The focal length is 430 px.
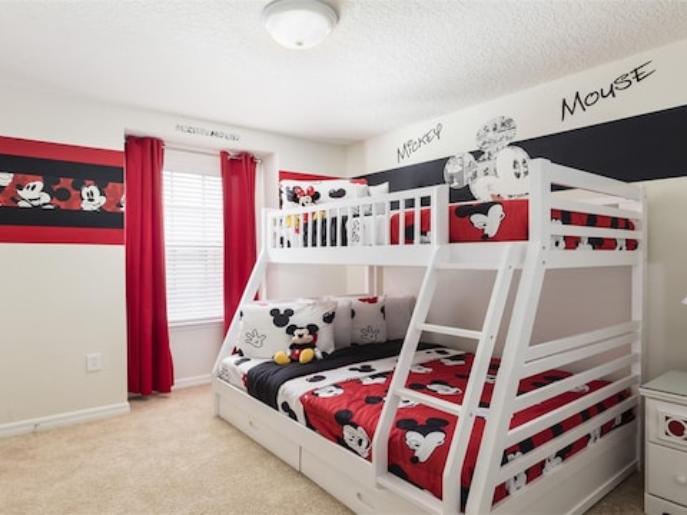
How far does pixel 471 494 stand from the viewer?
149 centimetres

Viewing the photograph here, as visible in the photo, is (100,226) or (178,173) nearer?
(100,226)

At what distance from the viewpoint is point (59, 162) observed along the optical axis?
2809mm

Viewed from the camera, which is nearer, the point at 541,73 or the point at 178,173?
the point at 541,73

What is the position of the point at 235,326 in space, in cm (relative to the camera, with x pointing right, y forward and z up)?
(-81, 312, -52)

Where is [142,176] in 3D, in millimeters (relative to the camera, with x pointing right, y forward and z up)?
(-1624, 3318, 650)

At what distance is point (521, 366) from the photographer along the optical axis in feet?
5.28

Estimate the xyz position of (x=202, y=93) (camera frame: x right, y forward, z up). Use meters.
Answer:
(-0.98, 2.88, 1.13)

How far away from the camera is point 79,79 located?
2.57 meters

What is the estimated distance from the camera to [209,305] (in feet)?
12.6

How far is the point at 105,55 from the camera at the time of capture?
2276mm

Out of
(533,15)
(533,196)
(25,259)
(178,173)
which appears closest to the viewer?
(533,196)

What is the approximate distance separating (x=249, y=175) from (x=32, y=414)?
247cm

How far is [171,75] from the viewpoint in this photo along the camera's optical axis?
2562 mm

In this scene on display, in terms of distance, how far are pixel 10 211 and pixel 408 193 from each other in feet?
8.35

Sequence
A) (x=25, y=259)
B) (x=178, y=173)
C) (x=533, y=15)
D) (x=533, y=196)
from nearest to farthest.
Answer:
(x=533, y=196), (x=533, y=15), (x=25, y=259), (x=178, y=173)

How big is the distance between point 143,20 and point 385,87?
1530mm

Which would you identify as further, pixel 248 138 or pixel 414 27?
pixel 248 138

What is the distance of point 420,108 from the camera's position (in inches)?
129

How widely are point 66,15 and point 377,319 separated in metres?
2.60

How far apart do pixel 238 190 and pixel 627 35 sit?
2.91m

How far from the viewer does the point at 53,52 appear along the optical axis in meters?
2.22

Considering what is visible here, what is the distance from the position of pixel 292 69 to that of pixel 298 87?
0.28 metres
